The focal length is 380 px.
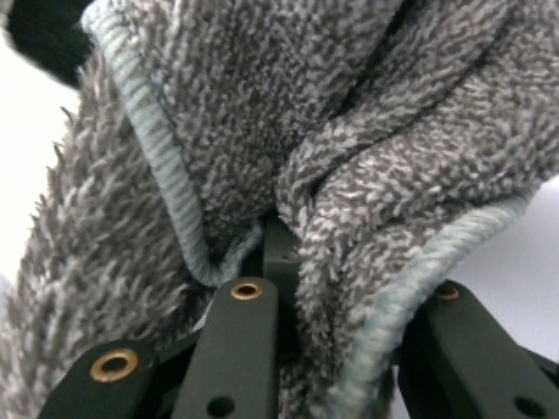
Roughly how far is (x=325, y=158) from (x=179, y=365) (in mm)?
48

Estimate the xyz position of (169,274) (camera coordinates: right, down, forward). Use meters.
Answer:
(-0.031, 0.018, 0.106)

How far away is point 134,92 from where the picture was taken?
88 mm

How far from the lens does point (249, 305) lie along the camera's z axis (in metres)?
0.070

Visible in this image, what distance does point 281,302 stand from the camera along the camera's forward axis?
8.1 centimetres

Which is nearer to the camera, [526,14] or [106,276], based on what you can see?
[526,14]

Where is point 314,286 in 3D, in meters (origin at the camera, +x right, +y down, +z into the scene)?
(0.007, 0.015, 0.075)

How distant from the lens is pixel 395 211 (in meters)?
0.071

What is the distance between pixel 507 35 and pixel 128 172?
0.289 ft

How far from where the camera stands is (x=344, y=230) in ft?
0.238

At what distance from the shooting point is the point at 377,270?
0.070 m

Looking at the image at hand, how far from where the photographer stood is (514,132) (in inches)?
2.64

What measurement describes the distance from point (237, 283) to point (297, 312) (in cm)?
1.4

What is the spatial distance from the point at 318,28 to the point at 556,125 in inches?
2.01

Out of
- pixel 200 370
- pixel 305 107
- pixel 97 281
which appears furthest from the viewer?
pixel 97 281

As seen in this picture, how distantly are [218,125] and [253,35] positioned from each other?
0.073 feet

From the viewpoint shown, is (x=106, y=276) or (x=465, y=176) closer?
(x=465, y=176)

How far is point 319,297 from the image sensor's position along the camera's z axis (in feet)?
0.245

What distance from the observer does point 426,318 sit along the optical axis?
0.067m

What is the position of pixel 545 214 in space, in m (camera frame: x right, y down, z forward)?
(0.101, 0.002, 0.140)

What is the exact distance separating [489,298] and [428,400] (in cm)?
9.2

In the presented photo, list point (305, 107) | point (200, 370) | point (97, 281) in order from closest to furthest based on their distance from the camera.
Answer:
1. point (200, 370)
2. point (305, 107)
3. point (97, 281)
